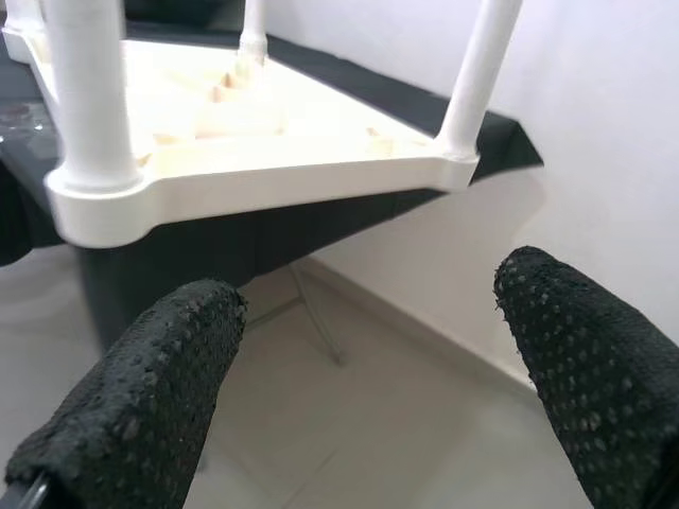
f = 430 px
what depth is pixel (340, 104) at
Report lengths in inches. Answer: I'd estimate 23.6 inches.
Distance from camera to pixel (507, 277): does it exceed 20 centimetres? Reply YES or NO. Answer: NO
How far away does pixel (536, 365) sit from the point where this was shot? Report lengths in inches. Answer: Pixel (536, 365) sits about 3.3 inches away.
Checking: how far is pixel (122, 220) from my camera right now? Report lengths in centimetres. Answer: I'd estimate 27.3 centimetres.
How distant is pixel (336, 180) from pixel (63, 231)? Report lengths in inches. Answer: That's roughly 8.3 inches.
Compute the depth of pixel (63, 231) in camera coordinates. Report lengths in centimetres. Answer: Approximately 27.3 centimetres.
